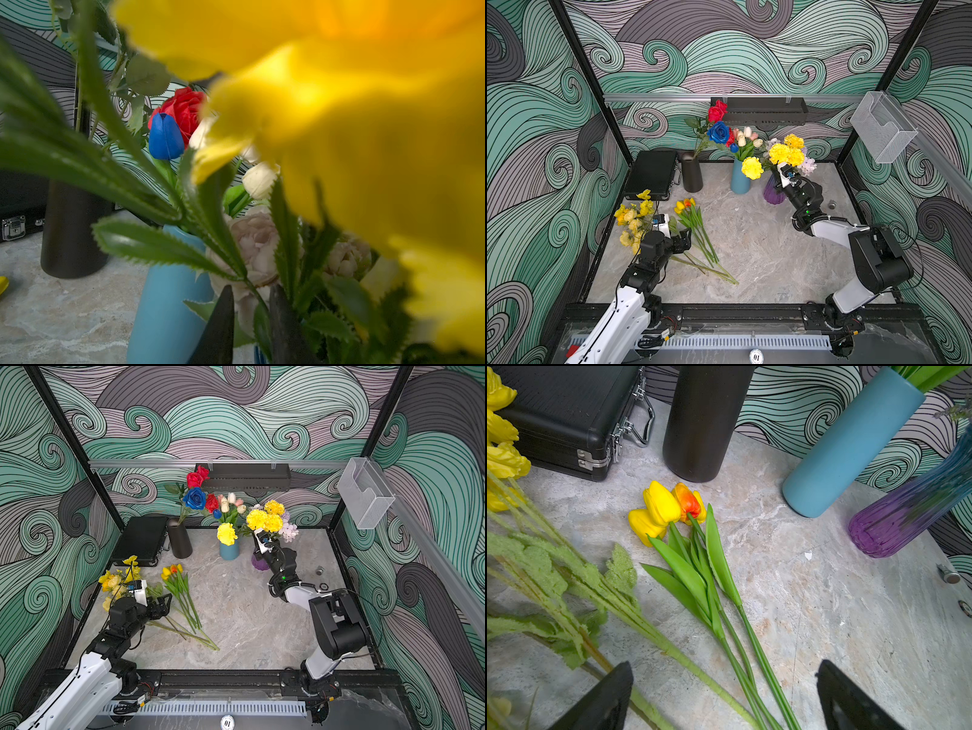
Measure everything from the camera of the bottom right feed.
the yellow tulips @ <660, 505> lateral displacement from the jaws:
6.8 centimeters left
the yellow tulips @ <660, 505> approach depth from fingertips:
15.3 centimeters
the blue vase @ <847, 448> L-R distance from jaws:
19.1 centimeters right
the blue vase @ <847, 448> distance from lens:
31.7 centimeters
